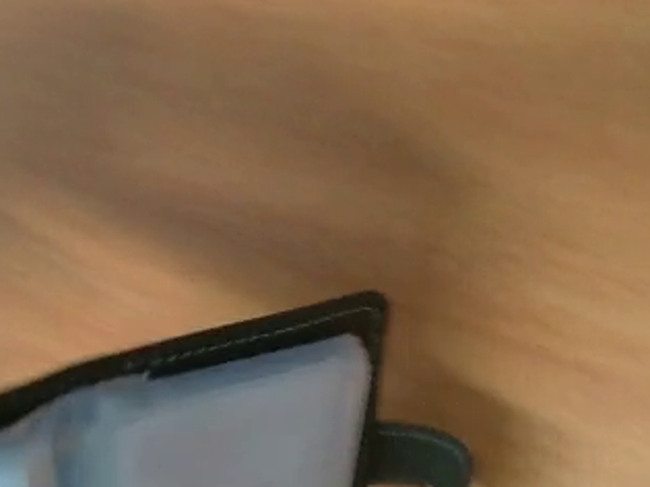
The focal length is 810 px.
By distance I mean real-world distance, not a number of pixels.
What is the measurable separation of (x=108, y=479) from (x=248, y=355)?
0.109 ft

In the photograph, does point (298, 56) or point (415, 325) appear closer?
point (415, 325)

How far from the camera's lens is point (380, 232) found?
246 millimetres

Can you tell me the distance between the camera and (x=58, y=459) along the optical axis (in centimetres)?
13.2

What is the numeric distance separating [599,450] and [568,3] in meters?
0.111

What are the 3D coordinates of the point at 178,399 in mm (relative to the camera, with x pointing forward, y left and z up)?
(136, 25, -27)

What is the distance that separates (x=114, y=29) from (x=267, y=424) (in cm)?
24.3

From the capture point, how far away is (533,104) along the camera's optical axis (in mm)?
219

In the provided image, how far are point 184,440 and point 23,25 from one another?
312mm

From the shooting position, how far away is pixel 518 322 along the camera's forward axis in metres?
0.215

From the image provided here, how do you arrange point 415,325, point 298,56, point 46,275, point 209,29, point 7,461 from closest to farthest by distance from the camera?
point 7,461
point 415,325
point 298,56
point 209,29
point 46,275

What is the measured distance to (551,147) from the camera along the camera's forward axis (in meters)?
0.214

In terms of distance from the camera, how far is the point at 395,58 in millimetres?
249

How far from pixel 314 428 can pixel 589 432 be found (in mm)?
84

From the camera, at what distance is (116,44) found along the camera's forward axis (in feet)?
1.115

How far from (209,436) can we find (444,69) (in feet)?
0.451

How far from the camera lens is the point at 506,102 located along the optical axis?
224 mm

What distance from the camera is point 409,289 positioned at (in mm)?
238

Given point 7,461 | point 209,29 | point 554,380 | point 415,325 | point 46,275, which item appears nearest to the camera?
point 7,461

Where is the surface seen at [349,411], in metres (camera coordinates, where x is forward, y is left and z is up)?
(0.155, -0.005, -0.032)

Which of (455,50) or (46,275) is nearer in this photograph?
(455,50)

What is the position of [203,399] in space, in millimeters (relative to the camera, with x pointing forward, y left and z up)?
(138, 21, -27)

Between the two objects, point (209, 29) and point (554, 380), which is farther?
point (209, 29)
